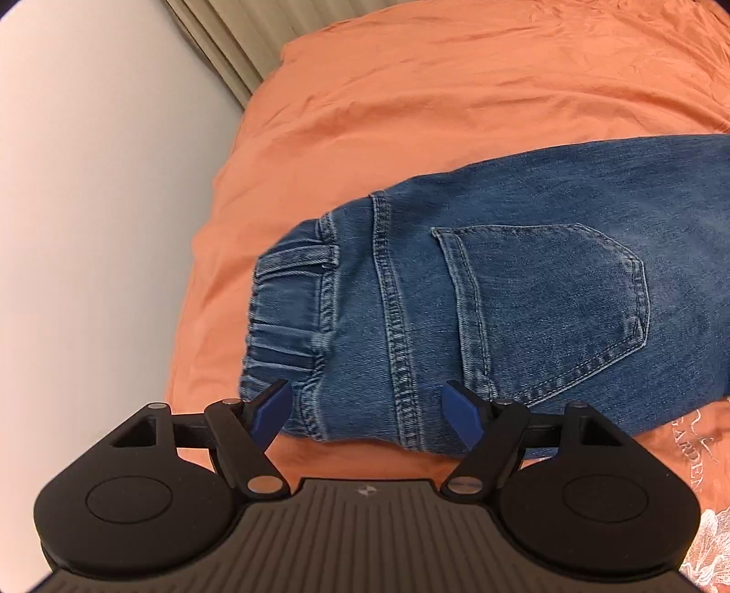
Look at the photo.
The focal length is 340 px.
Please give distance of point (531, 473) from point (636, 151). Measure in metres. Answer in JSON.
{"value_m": 0.351}
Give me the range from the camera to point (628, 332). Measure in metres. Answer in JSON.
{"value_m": 0.166}
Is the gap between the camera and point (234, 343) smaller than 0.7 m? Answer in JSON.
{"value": true}
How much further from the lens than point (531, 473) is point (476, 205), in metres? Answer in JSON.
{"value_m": 0.200}
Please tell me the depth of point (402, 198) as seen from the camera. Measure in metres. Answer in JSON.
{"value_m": 0.265}
